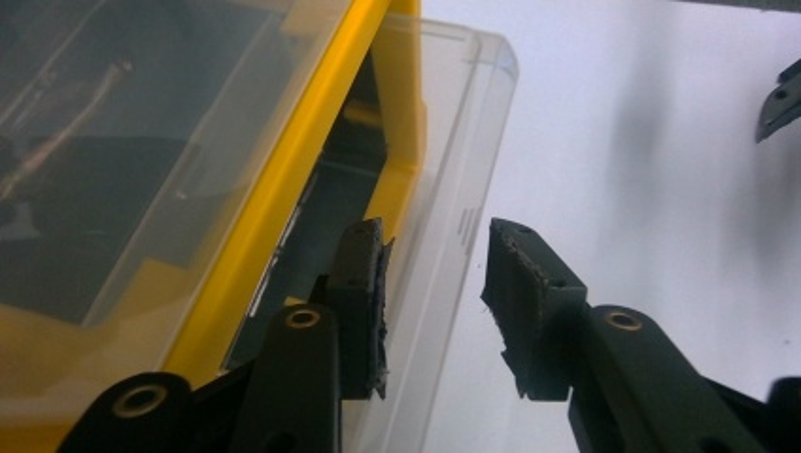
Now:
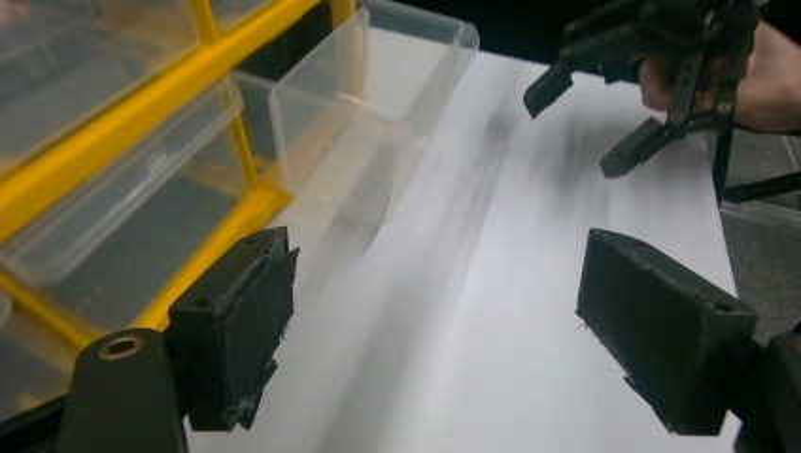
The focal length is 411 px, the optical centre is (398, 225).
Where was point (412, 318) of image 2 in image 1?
out of view
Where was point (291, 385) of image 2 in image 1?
out of view
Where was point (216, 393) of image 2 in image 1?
on the gripper
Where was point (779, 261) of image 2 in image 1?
out of view
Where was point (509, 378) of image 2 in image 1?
out of view
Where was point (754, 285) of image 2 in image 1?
out of view
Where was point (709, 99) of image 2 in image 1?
out of view
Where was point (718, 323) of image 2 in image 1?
on the gripper
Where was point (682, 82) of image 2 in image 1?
out of view
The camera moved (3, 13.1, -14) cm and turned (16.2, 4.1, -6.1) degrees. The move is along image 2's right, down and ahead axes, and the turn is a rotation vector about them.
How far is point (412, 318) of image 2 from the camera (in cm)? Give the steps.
In image 1: out of view, so can't triangulate
Estimated depth ≈ 23.7 cm
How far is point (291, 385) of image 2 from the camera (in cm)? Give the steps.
In image 1: out of view, so can't triangulate
Estimated depth ≈ 20.9 cm
